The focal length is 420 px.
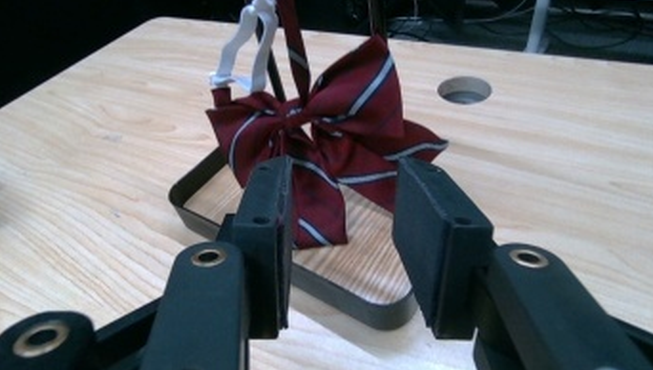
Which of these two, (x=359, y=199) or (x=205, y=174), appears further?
(x=205, y=174)

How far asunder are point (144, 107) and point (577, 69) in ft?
1.500

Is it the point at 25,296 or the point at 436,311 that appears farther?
the point at 25,296

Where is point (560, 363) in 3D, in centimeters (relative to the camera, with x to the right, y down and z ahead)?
(2.7, 2.1, 5.0)

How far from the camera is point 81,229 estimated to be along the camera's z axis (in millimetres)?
343

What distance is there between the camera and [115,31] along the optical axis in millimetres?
1114

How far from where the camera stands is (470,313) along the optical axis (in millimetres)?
79

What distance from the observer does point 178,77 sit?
514 mm

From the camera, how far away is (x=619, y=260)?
25.5cm

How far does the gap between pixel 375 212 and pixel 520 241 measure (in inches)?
3.75

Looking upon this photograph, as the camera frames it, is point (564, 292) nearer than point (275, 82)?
Yes

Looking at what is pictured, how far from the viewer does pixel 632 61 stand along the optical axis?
144.8cm

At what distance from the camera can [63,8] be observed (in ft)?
3.135

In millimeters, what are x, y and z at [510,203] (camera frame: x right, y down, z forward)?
(129, 13, 297)

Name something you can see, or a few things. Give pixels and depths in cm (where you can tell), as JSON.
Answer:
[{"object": "white plastic clip", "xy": [245, 39], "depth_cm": 24.3}, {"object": "bow tie", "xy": [356, 109]}]

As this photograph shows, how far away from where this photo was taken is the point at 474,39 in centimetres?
170.0

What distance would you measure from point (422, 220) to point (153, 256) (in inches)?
10.77

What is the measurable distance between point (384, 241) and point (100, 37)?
3.620 feet
